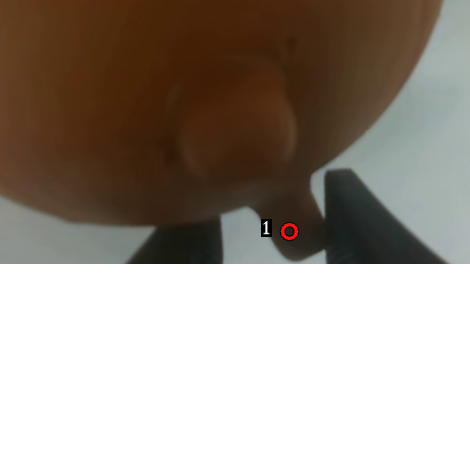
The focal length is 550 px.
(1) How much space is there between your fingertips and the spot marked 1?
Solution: 14 mm in a straight line.
